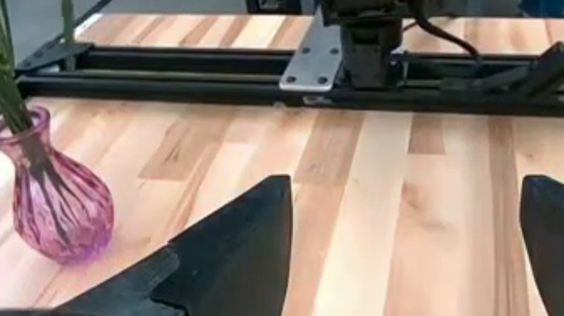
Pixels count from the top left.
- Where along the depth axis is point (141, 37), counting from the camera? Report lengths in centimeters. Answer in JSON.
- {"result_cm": 66.7}
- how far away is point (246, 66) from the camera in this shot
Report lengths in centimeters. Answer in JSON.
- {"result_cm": 55.8}
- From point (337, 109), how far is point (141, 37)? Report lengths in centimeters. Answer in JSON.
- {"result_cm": 29.1}
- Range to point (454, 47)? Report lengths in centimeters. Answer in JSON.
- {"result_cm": 54.9}
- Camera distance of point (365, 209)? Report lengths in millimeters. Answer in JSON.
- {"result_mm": 401}
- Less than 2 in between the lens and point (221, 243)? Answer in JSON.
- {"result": false}
